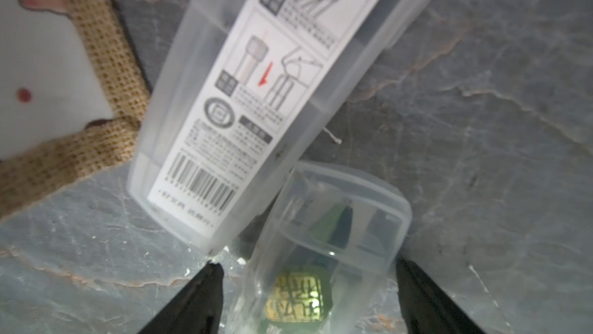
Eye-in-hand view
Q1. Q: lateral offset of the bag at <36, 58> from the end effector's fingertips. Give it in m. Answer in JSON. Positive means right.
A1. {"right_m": -0.082}

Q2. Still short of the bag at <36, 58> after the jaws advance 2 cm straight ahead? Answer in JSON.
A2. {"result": false}

